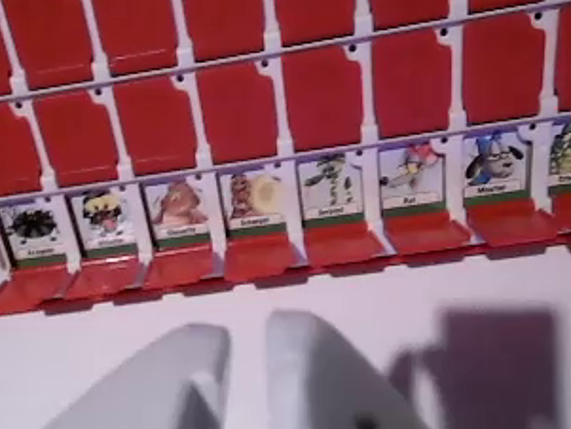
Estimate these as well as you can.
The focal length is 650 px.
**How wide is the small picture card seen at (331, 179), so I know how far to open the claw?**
approx. 2.4 centimeters

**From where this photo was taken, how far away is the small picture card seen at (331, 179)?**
approx. 26.1 centimeters

